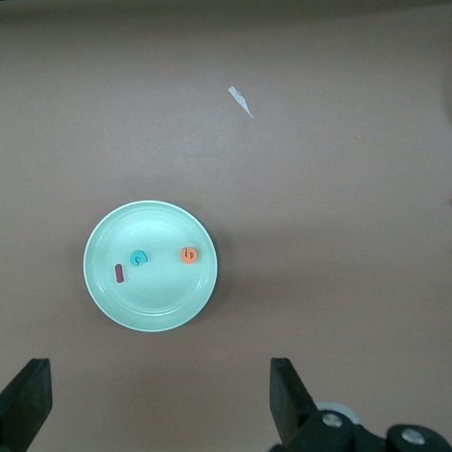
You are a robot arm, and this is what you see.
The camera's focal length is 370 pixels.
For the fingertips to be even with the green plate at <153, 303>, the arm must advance 40 cm.
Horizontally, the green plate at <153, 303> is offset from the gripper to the left.
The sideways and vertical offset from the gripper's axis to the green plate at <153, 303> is 4 cm to the left and 9 cm down.
